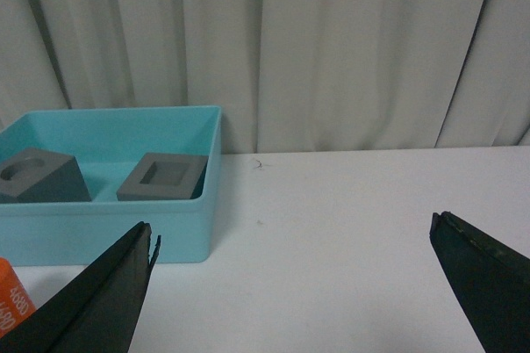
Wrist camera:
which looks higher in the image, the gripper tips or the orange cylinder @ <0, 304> the gripper tips
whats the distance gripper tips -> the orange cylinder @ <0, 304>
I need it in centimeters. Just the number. 32.9
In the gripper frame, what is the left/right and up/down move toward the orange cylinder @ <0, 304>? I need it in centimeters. left: 22.9; down: 20.4
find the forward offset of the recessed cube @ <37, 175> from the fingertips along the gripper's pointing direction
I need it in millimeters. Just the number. 284
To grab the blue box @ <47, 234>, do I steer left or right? left
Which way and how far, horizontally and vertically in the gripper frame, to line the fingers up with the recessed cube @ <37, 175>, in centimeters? left: 27.8; down: 18.1
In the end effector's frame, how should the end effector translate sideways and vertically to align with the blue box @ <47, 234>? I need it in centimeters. left: 23.3; down: 20.7
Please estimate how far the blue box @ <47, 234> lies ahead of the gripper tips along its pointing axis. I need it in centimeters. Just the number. 20.7
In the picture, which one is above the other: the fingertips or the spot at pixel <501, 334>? the fingertips
